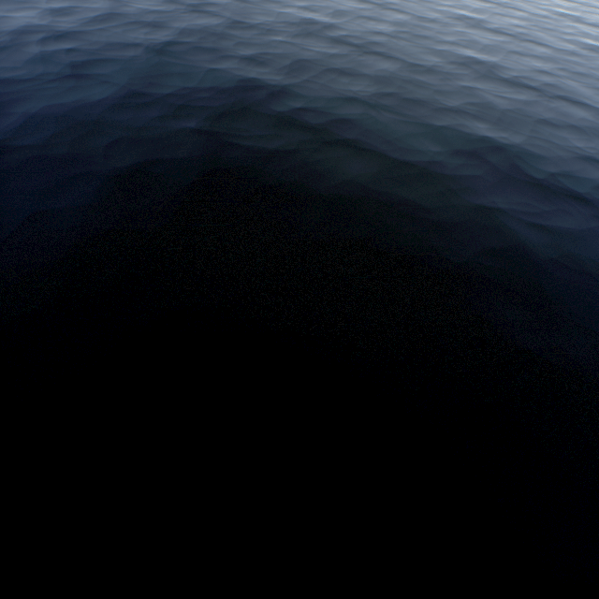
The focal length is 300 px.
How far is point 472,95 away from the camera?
29297mm

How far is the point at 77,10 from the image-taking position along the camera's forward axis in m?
29.9

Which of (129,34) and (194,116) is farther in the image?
(129,34)

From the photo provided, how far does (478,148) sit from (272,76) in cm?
1848

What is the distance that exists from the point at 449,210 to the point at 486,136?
38.2 feet

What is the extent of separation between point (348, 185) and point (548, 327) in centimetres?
1308

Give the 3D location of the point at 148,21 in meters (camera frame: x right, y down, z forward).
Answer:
(-15.42, -28.40, 30.55)

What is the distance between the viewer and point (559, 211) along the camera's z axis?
785 inches

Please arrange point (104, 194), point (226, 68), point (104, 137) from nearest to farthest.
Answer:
point (104, 194) < point (104, 137) < point (226, 68)

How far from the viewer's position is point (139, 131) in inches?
771

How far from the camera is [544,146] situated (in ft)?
82.0

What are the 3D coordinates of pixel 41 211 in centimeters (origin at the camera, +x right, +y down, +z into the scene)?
(-1273, -432, 1479)

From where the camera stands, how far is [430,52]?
35.2 metres

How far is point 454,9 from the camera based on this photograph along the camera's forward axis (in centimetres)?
4850

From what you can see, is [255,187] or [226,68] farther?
[226,68]

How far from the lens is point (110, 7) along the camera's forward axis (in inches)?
1241

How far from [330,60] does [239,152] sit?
764 inches

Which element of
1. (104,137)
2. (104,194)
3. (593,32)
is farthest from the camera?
(593,32)

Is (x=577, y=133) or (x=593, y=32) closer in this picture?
(x=577, y=133)

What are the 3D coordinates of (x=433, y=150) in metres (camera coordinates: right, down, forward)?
(10.12, -11.25, 22.58)

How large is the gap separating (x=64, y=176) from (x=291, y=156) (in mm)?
13157

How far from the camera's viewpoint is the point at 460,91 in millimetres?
29625

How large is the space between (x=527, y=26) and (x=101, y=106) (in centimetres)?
6440
